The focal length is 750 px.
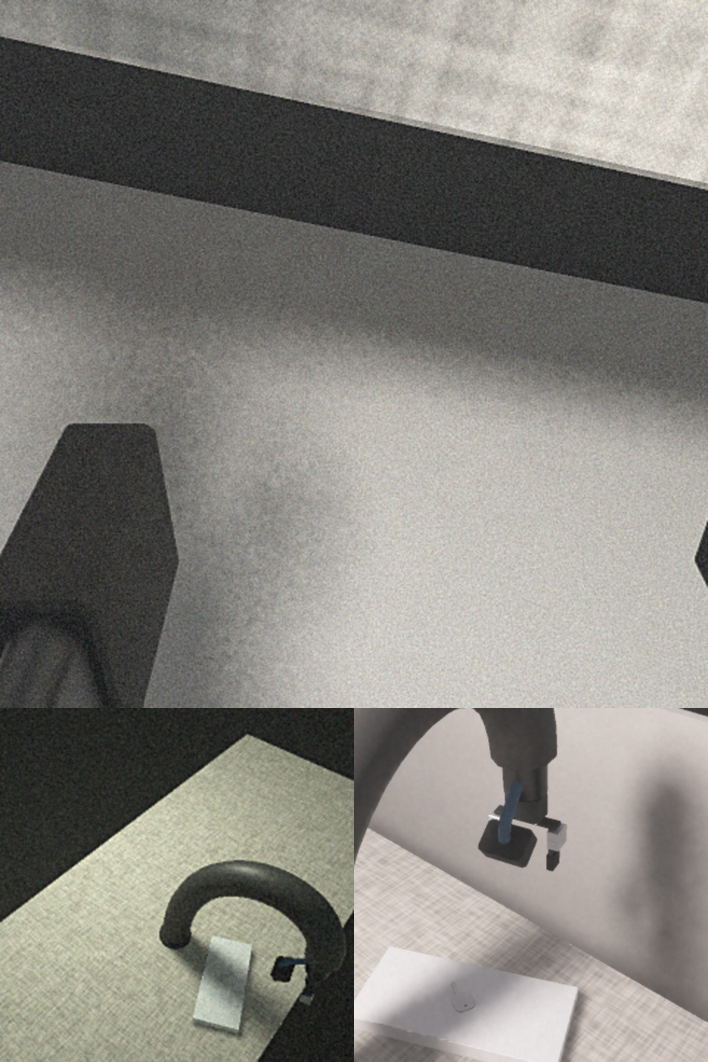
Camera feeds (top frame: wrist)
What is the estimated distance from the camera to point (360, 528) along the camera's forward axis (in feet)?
1.679

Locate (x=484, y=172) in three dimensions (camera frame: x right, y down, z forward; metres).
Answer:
(0.142, -0.196, 0.819)

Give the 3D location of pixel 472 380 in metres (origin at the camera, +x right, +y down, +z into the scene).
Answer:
(0.107, 0.023, 0.679)

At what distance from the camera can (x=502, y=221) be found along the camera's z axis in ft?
2.794

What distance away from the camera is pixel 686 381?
755 millimetres

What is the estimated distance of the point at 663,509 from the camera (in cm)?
59.2

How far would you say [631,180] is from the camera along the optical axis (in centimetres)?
82.1

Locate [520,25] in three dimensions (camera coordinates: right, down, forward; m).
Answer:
(0.032, -0.063, 0.145)

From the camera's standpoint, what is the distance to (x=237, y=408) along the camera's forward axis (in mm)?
582

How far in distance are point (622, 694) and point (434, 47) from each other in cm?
42.7

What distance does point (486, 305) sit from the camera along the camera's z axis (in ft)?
2.600

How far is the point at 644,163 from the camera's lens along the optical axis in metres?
0.160

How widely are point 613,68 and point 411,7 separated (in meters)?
0.042

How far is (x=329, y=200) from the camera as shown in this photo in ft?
2.761
